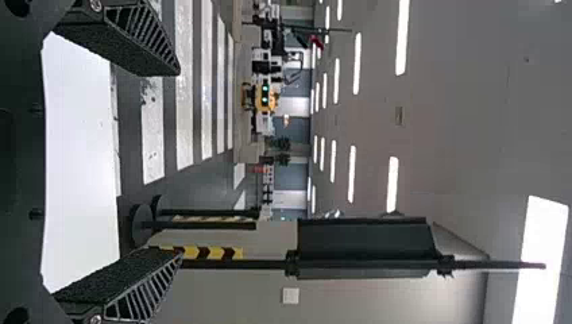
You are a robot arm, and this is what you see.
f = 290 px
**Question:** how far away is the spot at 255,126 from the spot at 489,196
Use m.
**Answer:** Approximately 7.268 metres.

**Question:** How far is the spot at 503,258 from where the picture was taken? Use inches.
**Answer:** The spot at 503,258 sits about 82.5 inches away.

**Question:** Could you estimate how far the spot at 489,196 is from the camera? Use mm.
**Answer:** Maybe 2258 millimetres.

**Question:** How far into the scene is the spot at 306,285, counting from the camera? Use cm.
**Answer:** About 224.4 centimetres from the camera.

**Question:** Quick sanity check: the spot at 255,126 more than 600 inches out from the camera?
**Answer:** nope

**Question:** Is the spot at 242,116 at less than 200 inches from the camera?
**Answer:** nope

